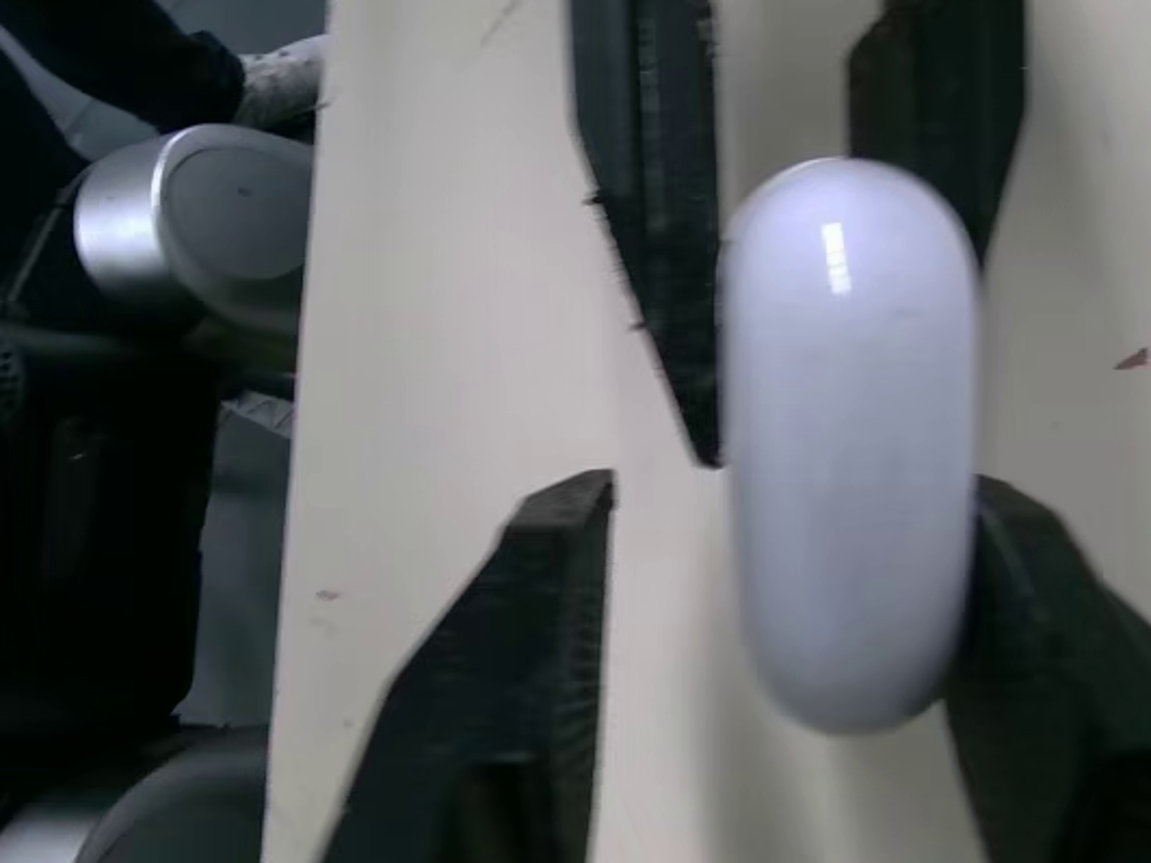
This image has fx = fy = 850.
How much does the earbud seen at (849, 269) measure along its longest side? Answer: 4.9 centimeters
How much is the width of the earbud seen at (849, 269)? Answer: 2.2 centimeters
